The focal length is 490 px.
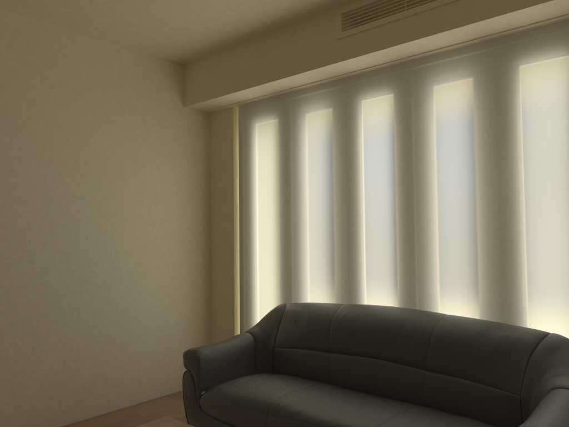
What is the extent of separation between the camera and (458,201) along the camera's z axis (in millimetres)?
3146

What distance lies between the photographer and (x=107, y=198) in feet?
13.1

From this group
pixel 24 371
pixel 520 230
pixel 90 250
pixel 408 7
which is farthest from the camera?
pixel 90 250

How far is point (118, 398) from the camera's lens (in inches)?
158

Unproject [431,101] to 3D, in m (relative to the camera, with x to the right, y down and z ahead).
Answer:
(0.98, -0.75, 3.28)

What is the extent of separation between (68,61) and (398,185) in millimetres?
2668

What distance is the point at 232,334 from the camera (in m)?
4.53

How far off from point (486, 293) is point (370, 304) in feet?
2.41

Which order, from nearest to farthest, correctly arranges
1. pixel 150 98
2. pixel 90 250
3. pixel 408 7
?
pixel 408 7 → pixel 90 250 → pixel 150 98

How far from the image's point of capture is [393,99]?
11.4ft

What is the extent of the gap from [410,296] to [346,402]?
0.94 metres

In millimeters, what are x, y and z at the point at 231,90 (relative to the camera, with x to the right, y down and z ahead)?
(-444, -1041, 4169)

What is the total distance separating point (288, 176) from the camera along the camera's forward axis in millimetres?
4097

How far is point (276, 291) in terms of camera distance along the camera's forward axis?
13.6 ft

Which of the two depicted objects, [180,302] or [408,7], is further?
[180,302]

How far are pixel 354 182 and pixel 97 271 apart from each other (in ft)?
7.00

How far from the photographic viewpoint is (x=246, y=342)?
3.56 m

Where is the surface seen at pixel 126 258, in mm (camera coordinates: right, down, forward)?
(-1316, 372, 4102)

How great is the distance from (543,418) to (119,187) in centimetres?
336

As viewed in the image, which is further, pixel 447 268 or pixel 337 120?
pixel 337 120

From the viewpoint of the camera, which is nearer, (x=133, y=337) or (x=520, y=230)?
(x=520, y=230)

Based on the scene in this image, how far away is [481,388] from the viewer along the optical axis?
259cm

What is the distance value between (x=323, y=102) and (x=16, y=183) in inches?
91.8
